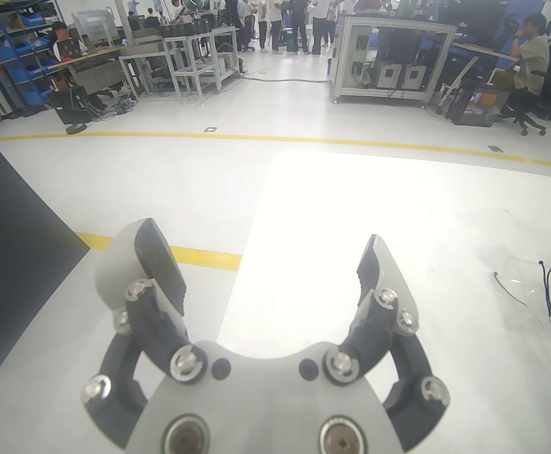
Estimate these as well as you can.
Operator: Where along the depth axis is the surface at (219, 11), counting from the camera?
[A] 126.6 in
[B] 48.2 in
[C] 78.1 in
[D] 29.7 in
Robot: A
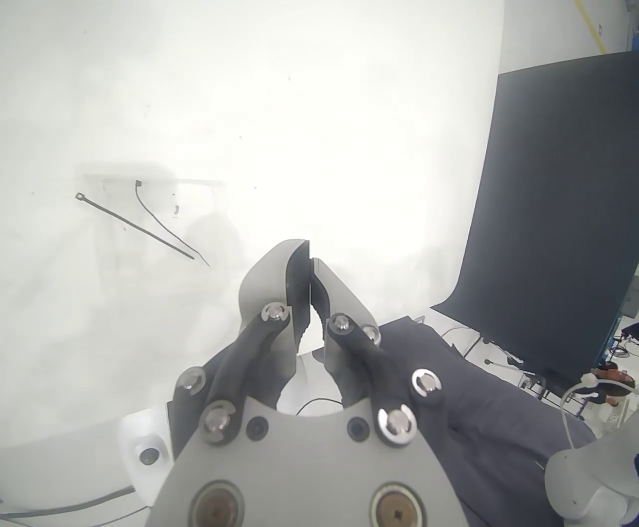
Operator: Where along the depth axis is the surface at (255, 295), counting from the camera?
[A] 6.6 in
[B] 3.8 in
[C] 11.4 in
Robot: B
